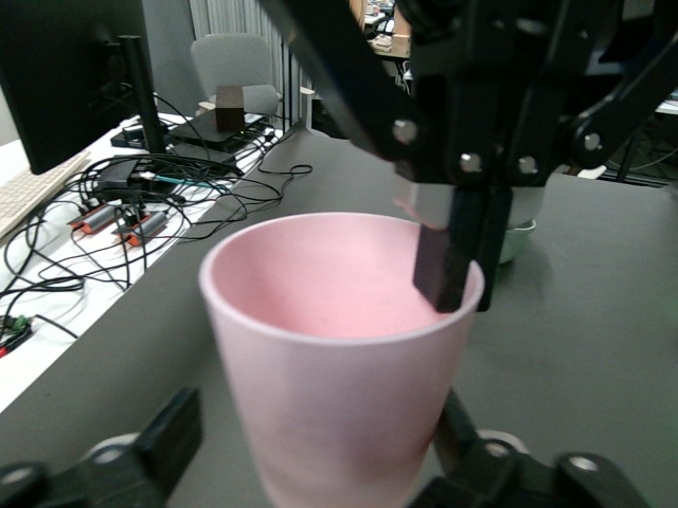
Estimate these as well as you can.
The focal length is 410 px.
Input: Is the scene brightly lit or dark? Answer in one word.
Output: Bright
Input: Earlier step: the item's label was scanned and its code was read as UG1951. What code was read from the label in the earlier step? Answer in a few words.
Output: UG1951
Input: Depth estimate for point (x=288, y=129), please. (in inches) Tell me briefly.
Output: 50.8 inches or so.
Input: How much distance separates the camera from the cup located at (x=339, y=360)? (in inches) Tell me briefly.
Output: The cup located at (x=339, y=360) sits about 3.7 inches away.
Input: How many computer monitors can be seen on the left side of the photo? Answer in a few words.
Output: One monitor
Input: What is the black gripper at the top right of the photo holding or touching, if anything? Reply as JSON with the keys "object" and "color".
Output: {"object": "cup", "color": "pink"}
